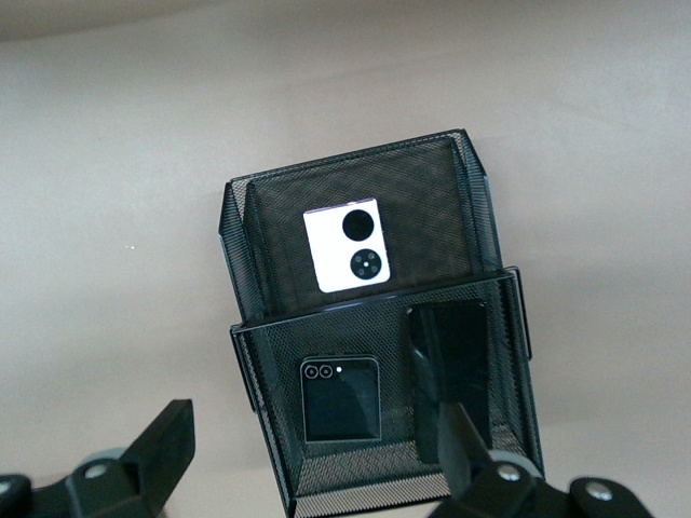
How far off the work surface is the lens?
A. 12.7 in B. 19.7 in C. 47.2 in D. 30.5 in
B.
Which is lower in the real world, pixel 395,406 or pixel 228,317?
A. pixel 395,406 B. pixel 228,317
B.
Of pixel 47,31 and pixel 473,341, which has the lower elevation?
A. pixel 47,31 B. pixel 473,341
A.
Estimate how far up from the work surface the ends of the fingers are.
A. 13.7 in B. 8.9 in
A.
